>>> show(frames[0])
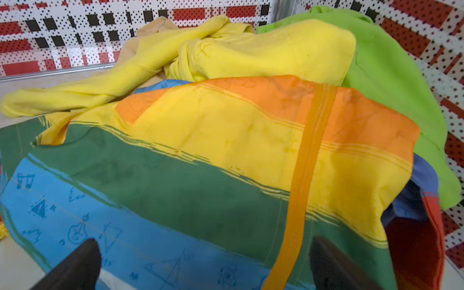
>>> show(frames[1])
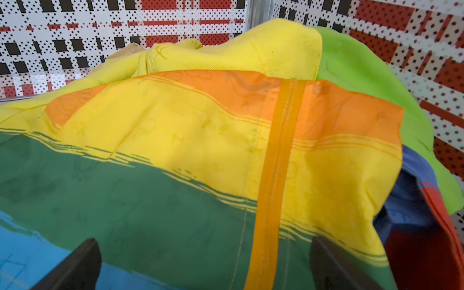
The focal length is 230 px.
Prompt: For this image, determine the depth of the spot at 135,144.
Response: Seen from the camera, the spot at 135,144 lies at a depth of 13.5 cm.

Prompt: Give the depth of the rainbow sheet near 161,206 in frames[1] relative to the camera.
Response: The rainbow sheet near 161,206 in frames[1] has a depth from the camera of 12.4 cm.

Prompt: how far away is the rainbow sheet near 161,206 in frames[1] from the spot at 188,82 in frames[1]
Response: The spot at 188,82 in frames[1] and the rainbow sheet near 161,206 in frames[1] sit about 8.2 cm from each other.

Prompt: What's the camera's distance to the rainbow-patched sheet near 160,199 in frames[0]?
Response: The camera sees the rainbow-patched sheet near 160,199 in frames[0] at a depth of 17.3 cm.

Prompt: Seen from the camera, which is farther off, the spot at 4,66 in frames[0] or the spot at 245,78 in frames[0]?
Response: Of the pair the spot at 4,66 in frames[0] and the spot at 245,78 in frames[0], the one farther out is the spot at 4,66 in frames[0].

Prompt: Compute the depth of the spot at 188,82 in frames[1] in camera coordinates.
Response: The spot at 188,82 in frames[1] is at a depth of 15.8 cm.

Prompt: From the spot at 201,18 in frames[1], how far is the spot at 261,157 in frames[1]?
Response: Measured point to point, the spot at 201,18 in frames[1] and the spot at 261,157 in frames[1] are 40.0 cm apart.

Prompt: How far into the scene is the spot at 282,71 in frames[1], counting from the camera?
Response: Relative to the camera, the spot at 282,71 in frames[1] sits at a depth of 21.1 cm.

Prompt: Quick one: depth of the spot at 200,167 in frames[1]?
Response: In camera coordinates, the spot at 200,167 in frames[1] has a depth of 13.9 cm.

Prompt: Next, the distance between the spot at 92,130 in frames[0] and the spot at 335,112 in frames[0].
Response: The real-world distance between the spot at 92,130 in frames[0] and the spot at 335,112 in frames[0] is approximately 22.1 cm.

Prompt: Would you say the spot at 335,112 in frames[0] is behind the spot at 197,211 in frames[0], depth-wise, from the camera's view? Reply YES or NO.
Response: YES

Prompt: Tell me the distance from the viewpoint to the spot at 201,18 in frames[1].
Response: From where the picture was taken, the spot at 201,18 in frames[1] is about 45.0 cm away.

